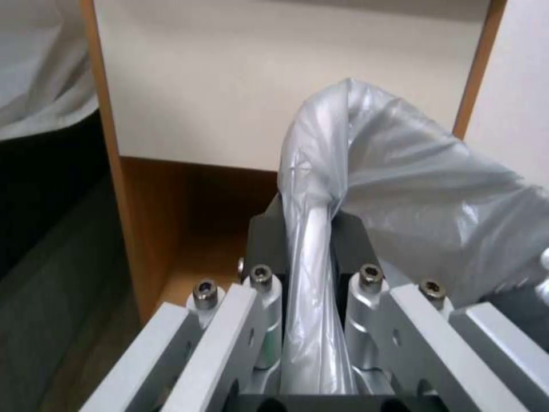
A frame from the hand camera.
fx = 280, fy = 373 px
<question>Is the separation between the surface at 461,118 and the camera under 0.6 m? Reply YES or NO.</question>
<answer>YES.</answer>
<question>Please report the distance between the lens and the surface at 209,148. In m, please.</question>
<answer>0.298 m.</answer>
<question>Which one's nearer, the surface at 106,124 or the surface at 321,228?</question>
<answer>The surface at 321,228.</answer>
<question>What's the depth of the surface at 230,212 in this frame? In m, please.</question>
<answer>0.631 m.</answer>
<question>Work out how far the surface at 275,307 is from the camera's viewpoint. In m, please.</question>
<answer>0.095 m.</answer>
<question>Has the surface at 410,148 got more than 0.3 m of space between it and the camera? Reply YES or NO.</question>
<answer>NO.</answer>
